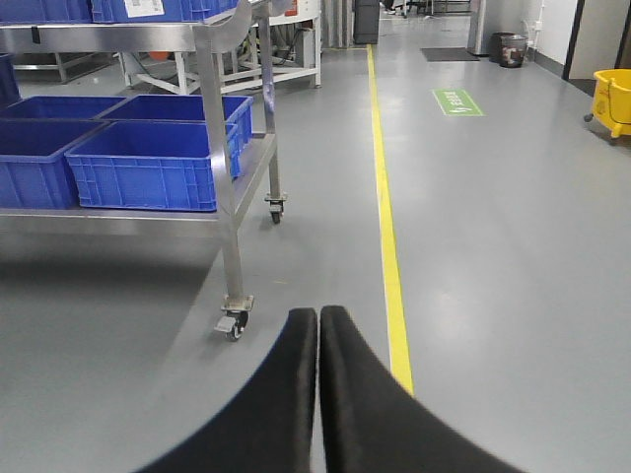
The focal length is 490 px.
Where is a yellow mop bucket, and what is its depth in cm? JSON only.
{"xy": [613, 99], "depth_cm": 280.4}
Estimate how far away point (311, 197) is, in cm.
233.1
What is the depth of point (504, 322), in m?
1.500
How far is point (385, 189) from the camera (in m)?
2.396
